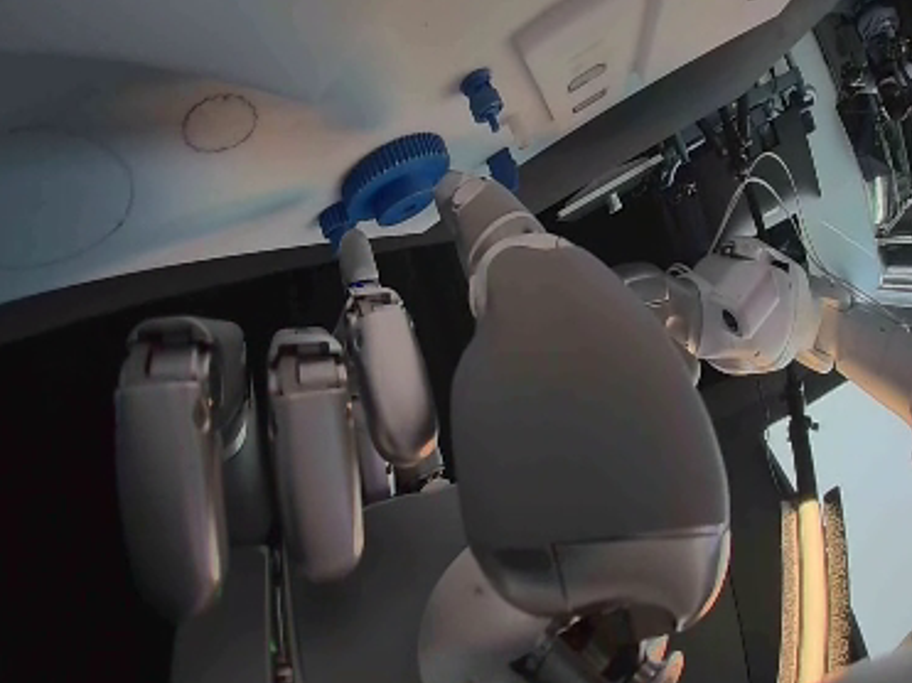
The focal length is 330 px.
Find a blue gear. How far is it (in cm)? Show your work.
Position in the image: (392, 185)
Edges: (344, 208), (447, 156)
Span in pixels = sqrt((447 - 344)**2 + (208 - 156)**2) = 115 px
Real span ~ 5.7 cm
Distance from the camera = focal length * real span / span in pixels = 330 * 5.7 / 115 = 16.4 cm
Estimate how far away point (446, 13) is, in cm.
8.8
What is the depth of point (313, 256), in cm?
25.5
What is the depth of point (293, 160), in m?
0.123
